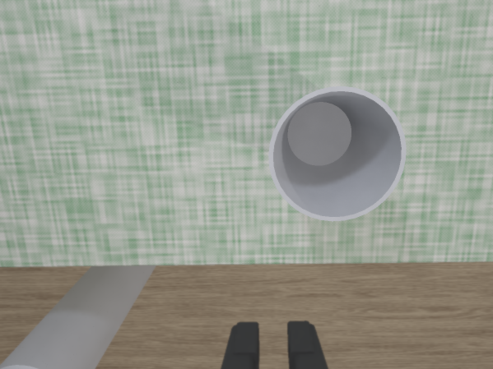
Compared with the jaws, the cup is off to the right.
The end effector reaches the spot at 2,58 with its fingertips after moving 22.9 centimetres to the left, 11.5 centimetres up and 22.8 centimetres forward.
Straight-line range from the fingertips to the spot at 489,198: 30.4 centimetres.
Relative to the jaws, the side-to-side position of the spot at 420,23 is 12.3 centimetres to the right.
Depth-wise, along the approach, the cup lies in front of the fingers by 22.3 centimetres.
